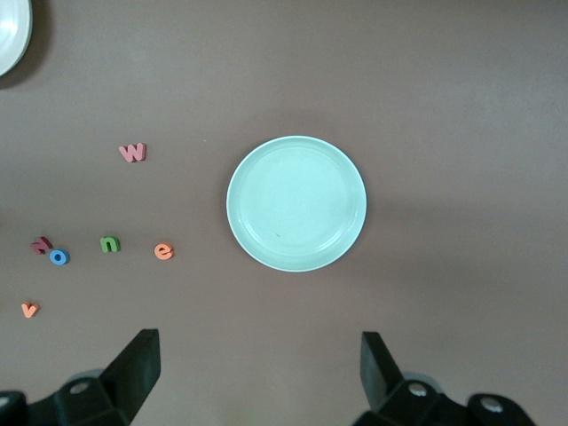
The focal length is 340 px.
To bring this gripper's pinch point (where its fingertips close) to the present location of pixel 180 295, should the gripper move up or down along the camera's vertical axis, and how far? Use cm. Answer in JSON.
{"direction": "down", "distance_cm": 7.3}

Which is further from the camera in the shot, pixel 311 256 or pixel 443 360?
pixel 443 360

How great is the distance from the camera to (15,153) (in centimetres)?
50.1

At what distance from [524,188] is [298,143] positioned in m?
0.341

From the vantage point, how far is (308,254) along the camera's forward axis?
0.523 m

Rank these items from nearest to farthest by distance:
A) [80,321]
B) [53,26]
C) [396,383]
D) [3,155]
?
[396,383], [53,26], [3,155], [80,321]

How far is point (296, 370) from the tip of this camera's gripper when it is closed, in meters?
0.473

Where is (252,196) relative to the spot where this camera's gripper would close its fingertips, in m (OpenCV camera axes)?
(-0.038, -0.086, 0.338)

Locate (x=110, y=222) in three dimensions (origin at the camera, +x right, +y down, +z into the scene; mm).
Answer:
(-270, 12, 525)

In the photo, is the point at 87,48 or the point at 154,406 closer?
the point at 87,48

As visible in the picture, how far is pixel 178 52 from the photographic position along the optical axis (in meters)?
0.462

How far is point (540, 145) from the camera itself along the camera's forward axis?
1.594 feet

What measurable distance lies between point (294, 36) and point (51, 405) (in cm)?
46.6

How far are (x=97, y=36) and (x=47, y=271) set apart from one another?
367mm

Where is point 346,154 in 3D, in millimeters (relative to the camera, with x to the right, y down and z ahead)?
(87, -85, 493)

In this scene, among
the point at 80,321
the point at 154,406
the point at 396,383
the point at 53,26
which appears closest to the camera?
the point at 396,383

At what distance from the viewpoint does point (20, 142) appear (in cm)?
49.7

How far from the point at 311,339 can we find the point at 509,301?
327 mm

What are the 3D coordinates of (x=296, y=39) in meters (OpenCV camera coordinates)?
(0.014, -0.233, 0.456)

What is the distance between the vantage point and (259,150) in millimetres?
471

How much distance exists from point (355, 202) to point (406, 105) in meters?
0.152

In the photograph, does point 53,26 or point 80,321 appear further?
point 80,321

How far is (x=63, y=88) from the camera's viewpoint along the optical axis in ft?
1.564

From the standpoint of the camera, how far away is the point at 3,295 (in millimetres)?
561

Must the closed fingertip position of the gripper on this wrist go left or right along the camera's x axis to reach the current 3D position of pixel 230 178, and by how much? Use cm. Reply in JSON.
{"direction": "left", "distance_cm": 7.1}

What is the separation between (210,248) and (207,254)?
12 mm

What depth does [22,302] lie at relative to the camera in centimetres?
56.4
